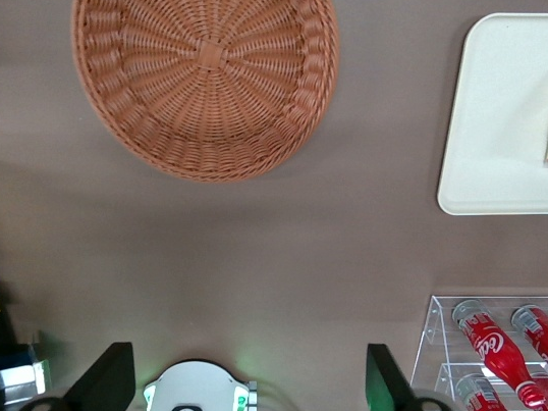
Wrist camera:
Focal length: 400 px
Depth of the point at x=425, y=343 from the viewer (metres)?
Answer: About 0.680m.
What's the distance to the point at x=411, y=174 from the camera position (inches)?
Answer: About 22.1in.
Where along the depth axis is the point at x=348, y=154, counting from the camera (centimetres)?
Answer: About 54.8cm.
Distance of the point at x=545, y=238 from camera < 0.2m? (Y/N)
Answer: N.
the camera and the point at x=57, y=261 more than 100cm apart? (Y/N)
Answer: N.
